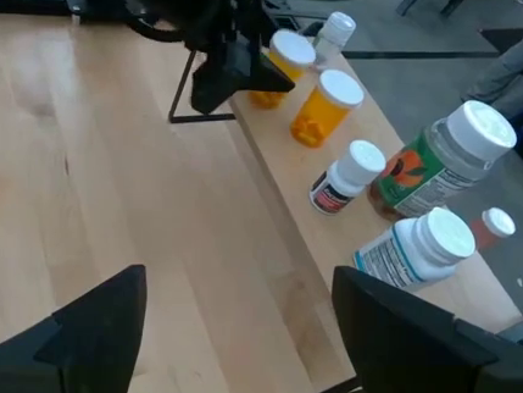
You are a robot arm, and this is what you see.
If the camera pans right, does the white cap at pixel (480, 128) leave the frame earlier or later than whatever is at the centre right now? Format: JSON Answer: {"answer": "later"}
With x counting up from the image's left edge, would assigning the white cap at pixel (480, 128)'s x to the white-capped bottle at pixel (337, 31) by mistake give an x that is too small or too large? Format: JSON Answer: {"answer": "too large"}
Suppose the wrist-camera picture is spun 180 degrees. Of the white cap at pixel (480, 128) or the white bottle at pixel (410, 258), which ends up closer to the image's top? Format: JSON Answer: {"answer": "the white bottle"}
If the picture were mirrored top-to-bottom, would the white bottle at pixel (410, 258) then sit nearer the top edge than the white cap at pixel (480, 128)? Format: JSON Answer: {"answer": "yes"}
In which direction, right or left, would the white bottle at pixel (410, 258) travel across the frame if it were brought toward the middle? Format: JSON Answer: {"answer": "left"}
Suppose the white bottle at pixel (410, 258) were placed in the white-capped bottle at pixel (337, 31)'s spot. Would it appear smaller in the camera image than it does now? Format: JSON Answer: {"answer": "yes"}
